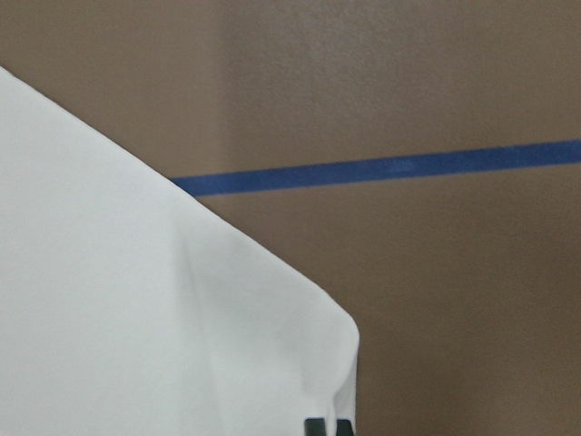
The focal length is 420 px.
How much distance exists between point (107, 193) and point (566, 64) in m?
0.216

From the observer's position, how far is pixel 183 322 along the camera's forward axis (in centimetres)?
19.4

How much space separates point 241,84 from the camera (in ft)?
0.651

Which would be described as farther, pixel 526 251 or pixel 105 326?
pixel 105 326

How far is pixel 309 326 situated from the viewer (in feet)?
0.610

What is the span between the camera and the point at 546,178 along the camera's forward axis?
0.179m

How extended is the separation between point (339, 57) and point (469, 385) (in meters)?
0.155

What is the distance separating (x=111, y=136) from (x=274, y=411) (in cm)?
15.0

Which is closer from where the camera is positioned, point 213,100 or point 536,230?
point 536,230

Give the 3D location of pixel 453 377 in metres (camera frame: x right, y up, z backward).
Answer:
(0.069, -0.069, -0.179)

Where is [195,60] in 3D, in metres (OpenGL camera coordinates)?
(-0.046, 0.075, -0.202)

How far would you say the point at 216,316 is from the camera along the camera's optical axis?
0.193 m

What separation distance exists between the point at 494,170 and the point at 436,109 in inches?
1.44

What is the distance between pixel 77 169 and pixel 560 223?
0.222 metres

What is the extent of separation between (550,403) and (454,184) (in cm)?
9.9

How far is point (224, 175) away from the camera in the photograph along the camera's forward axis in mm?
197

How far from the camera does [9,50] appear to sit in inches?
8.47

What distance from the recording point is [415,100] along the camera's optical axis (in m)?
0.188

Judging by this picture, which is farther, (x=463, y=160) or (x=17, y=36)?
(x=17, y=36)

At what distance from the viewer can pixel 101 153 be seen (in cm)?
20.5

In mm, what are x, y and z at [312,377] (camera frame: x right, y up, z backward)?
(9, -70, -183)
